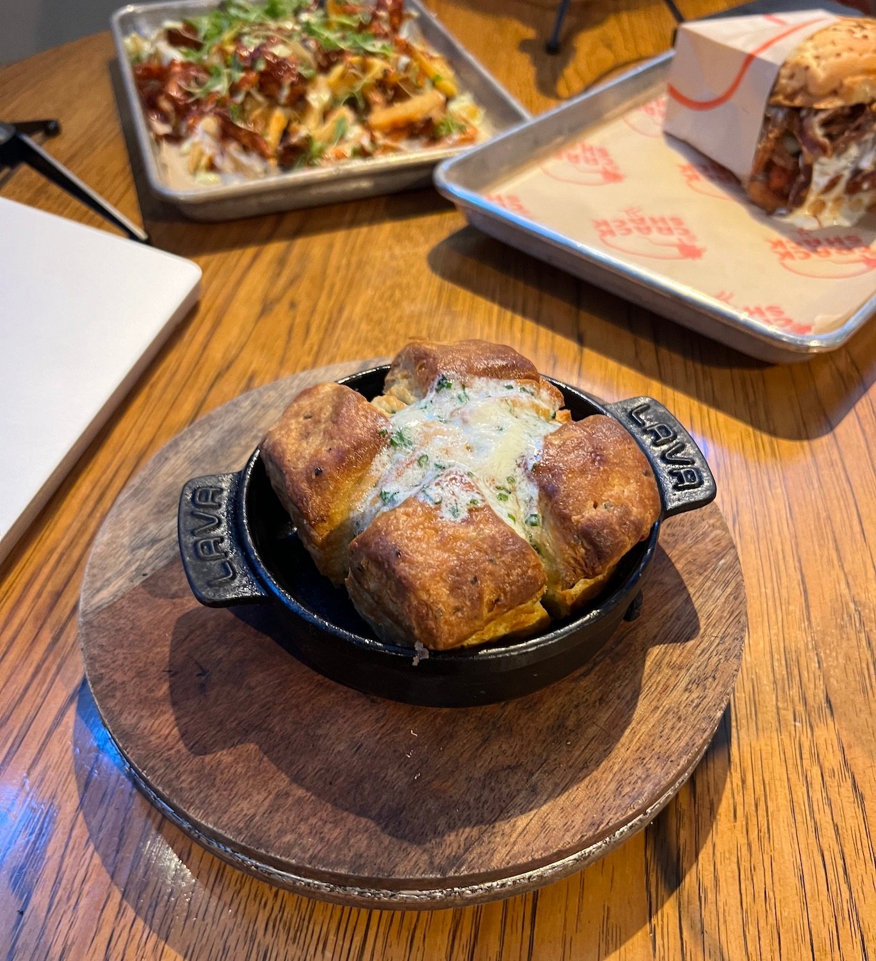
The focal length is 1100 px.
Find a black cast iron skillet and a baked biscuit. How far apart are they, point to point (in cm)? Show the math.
Black cast iron skillet: at (328, 620), depth ≈ 41.1 cm
Baked biscuit: at (324, 468), depth ≈ 40.1 cm
Gap across the image ≈ 5.7 cm
Depth gap = 41.1 - 40.1 = 1.0 cm
Straight-line distance = sqrt(gap across the image^2 + depth gap^2) = sqrt(5.7^2 + 1.0^2) = 5.8 cm
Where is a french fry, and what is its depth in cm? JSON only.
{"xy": [407, 111], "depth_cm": 78.9}
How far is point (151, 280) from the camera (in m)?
0.636
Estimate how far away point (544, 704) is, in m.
0.413
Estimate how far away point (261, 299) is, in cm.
68.2
